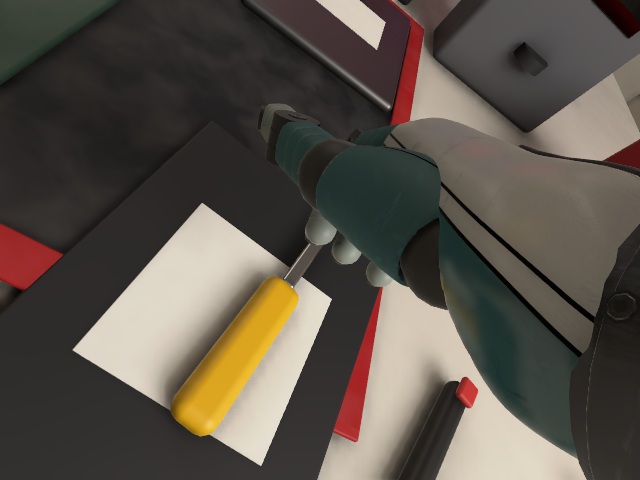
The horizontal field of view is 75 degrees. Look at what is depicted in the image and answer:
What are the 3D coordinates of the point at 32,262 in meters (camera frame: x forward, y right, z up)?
(0.205, -0.141, -0.011)

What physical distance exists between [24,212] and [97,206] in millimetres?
35

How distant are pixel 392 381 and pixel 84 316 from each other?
208 millimetres

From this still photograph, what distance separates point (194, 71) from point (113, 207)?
147 millimetres

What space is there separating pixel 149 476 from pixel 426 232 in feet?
0.586

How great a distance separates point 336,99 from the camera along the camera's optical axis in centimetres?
42.6

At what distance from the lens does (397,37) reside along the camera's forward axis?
1.795 feet

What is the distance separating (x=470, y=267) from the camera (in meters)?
0.071

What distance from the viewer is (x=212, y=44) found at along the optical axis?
1.184 ft

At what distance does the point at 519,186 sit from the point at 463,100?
618 mm

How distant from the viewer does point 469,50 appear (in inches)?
24.15

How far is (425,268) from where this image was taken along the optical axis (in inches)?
3.44

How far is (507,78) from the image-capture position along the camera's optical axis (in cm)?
63.4

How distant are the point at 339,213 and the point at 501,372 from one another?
0.054 m

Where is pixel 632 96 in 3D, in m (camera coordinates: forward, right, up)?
(2.722, 2.031, 0.933)

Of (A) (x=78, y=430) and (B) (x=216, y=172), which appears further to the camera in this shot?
(B) (x=216, y=172)

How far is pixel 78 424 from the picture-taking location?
0.605 ft

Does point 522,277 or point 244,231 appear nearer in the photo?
point 522,277

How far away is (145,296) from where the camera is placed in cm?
22.5

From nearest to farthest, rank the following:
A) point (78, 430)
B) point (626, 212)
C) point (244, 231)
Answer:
point (626, 212)
point (78, 430)
point (244, 231)

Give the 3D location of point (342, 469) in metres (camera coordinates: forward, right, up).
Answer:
(0.255, 0.014, -0.140)

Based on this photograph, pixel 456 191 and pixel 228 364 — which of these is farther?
pixel 228 364

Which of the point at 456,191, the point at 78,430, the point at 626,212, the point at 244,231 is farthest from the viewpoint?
the point at 244,231
